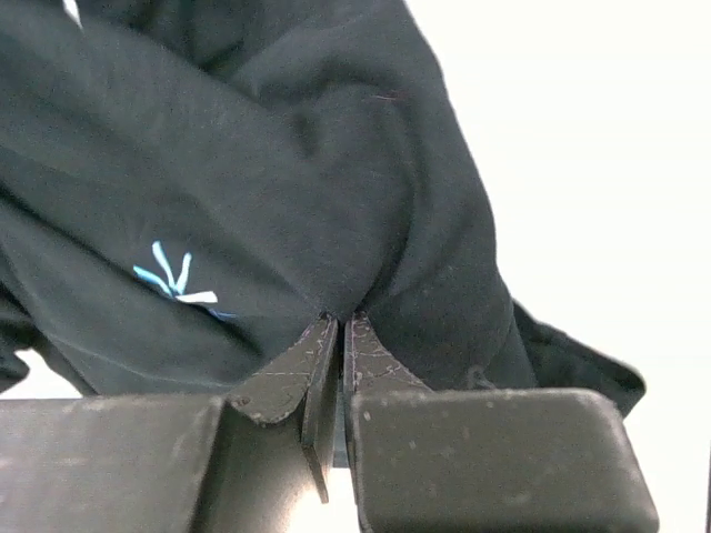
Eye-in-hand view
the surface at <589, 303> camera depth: 6in
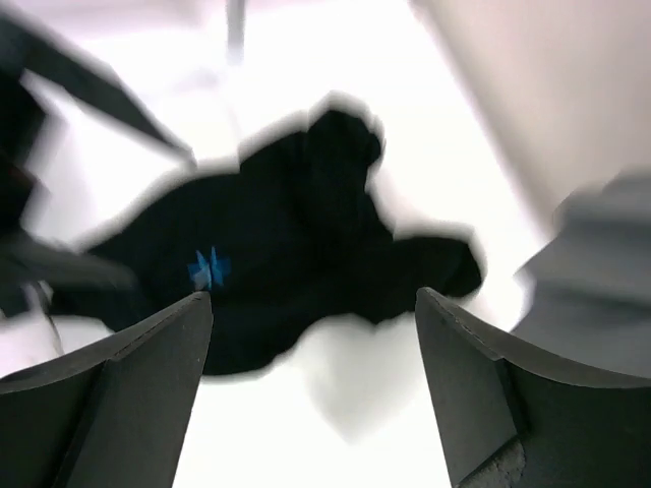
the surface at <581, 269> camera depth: 11in
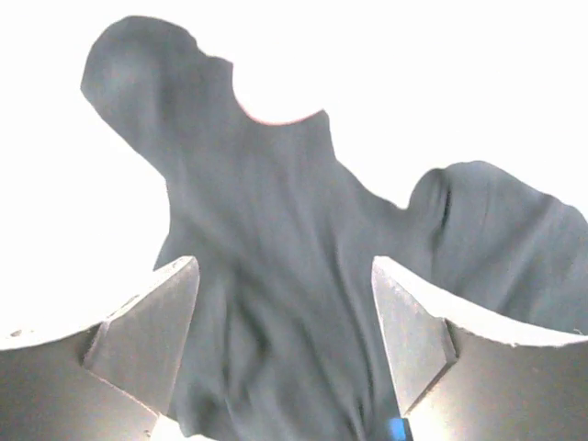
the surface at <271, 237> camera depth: 11in
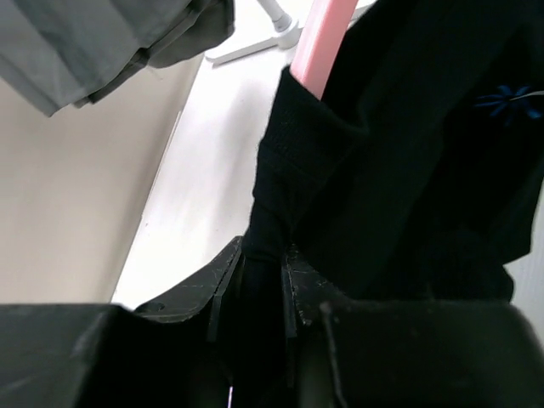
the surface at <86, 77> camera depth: 11in
